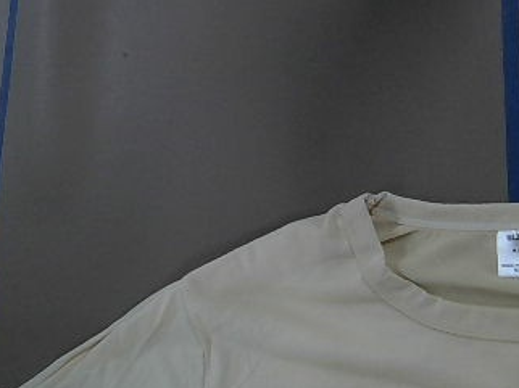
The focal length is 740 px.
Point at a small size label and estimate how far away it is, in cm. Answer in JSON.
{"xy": [516, 243], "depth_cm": 41.0}
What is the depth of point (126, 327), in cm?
51.3
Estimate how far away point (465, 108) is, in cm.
44.1
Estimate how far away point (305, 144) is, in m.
0.48
